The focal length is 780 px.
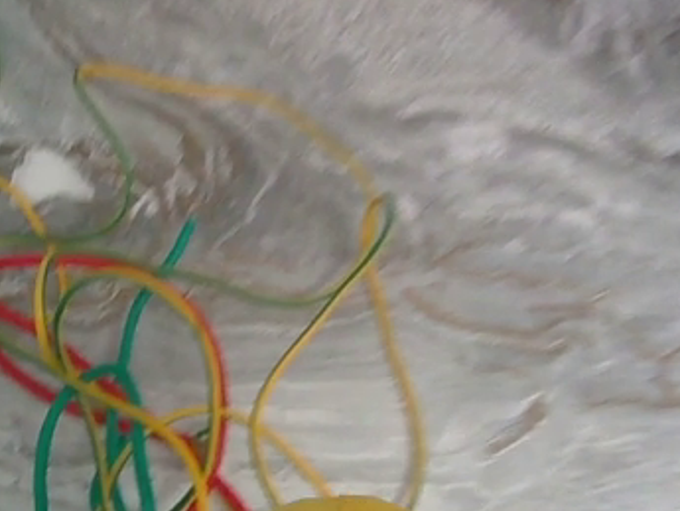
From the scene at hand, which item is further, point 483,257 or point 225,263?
point 483,257

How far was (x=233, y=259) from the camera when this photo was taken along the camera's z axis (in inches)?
8.47

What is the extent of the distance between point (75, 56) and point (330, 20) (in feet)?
0.271

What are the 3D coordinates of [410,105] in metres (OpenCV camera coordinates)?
(0.023, -0.049, 0.252)

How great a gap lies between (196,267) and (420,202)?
0.073m

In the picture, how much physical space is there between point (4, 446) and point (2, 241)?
2.08 inches

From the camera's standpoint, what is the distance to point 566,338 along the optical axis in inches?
9.25

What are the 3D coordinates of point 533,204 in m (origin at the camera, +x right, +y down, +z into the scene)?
(0.062, -0.017, 0.250)

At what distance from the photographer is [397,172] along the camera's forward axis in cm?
24.1

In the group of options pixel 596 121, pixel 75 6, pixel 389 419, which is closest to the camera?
pixel 389 419

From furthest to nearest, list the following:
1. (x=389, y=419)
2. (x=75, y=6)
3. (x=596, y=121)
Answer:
(x=596, y=121) → (x=75, y=6) → (x=389, y=419)

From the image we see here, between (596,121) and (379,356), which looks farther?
(596,121)

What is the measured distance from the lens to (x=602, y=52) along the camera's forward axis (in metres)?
0.285

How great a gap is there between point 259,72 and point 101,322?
0.093m

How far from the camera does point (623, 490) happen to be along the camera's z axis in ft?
0.725

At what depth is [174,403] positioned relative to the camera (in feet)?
0.643

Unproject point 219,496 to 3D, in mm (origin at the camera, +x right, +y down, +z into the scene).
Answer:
(-30, 59, 190)

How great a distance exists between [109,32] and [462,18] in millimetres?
121

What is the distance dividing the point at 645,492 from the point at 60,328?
0.169 m

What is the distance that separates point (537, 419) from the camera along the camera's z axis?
22.2cm

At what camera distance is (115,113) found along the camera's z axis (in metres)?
0.222

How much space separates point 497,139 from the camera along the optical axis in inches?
10.09

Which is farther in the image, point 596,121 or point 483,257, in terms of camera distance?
point 596,121
